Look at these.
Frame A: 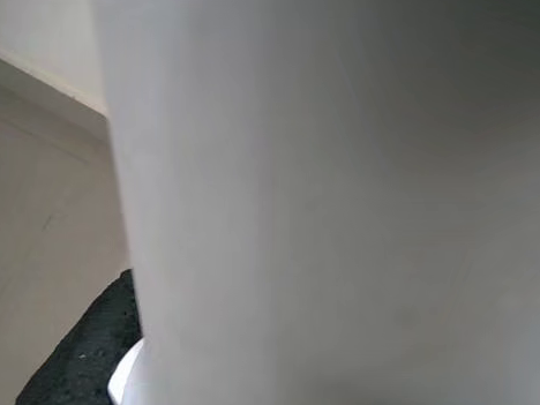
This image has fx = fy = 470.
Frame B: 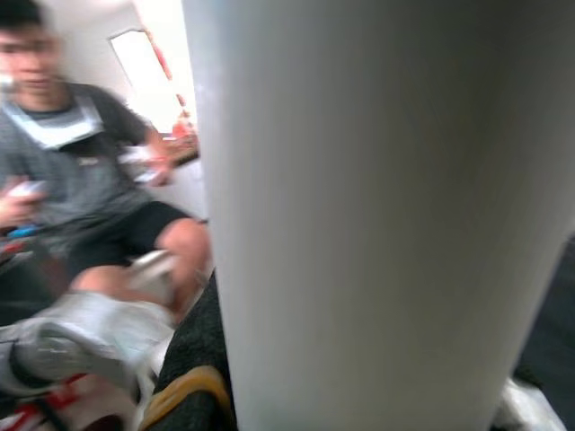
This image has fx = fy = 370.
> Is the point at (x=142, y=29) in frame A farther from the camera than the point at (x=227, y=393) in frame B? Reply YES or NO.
NO
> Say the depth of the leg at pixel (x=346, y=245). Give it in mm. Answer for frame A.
44
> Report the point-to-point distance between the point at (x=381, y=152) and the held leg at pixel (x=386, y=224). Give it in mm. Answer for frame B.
10
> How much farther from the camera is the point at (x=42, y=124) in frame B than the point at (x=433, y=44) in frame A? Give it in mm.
994
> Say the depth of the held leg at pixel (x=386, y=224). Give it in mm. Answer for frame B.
48
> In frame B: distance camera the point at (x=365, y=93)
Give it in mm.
43
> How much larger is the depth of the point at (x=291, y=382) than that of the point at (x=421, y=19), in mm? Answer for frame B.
23
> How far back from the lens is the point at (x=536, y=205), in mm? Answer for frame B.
47
